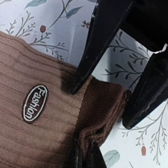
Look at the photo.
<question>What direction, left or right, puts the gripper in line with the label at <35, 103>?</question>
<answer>That's left.</answer>
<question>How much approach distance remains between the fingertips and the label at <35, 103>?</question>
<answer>Close to 17mm.</answer>
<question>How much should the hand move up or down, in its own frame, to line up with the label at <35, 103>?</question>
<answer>Nudge it 23mm up.</answer>
